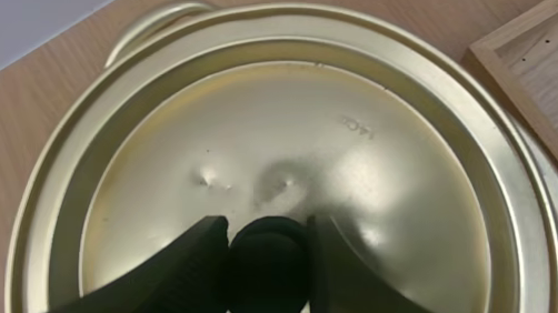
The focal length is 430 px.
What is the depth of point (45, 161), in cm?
14.1
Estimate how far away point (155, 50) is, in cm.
14.4
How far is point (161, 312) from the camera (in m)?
0.08
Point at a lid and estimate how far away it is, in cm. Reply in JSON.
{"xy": [298, 111], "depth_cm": 14.5}
